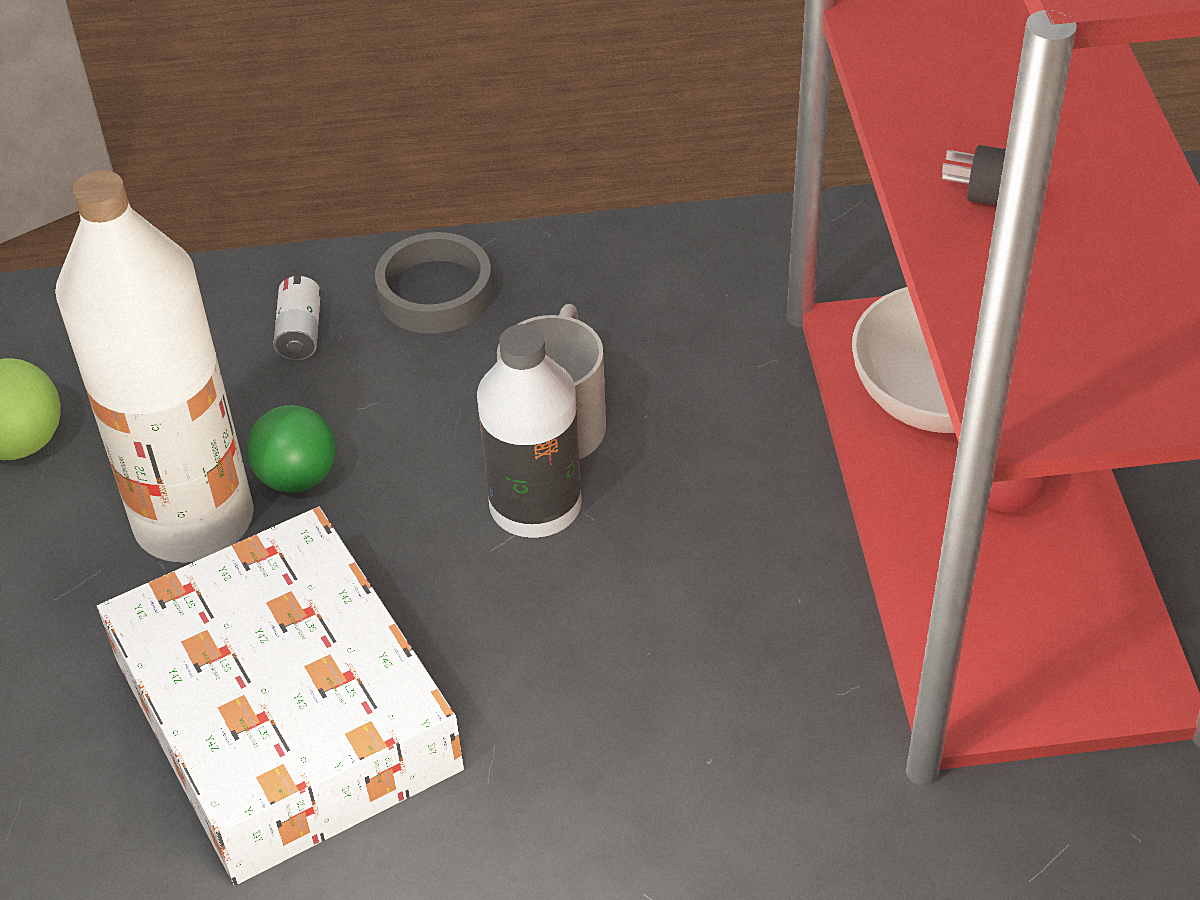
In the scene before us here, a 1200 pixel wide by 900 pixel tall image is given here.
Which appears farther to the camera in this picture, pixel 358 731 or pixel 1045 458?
pixel 358 731

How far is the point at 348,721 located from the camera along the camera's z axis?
1217mm

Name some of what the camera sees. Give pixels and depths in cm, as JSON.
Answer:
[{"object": "box", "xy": [281, 692], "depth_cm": 123.3}]

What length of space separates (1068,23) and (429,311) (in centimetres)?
77.2

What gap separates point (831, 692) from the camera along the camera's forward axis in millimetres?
1298

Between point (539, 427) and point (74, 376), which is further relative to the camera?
point (74, 376)

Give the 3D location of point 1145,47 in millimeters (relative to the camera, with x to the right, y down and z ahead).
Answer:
(918, -677, 3284)

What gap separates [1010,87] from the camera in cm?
124.6

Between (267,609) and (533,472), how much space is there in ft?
0.67

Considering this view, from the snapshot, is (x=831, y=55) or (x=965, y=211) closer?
(x=965, y=211)

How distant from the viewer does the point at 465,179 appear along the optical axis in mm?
3108

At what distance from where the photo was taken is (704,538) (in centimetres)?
138.9

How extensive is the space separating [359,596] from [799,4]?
2338mm

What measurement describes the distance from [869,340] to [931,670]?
36.3 centimetres

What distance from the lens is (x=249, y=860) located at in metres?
1.20

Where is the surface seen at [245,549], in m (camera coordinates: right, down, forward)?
(-0.238, 0.067, 1.312)

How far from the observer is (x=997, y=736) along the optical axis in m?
1.25

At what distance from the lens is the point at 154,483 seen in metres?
1.32
